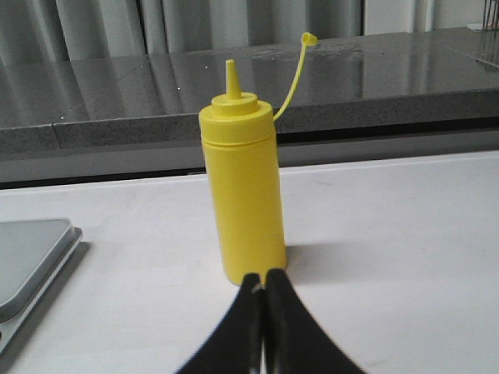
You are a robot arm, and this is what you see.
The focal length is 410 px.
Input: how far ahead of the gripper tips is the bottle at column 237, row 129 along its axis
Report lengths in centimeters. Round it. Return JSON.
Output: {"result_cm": 22}
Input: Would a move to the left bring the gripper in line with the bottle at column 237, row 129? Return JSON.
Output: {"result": true}
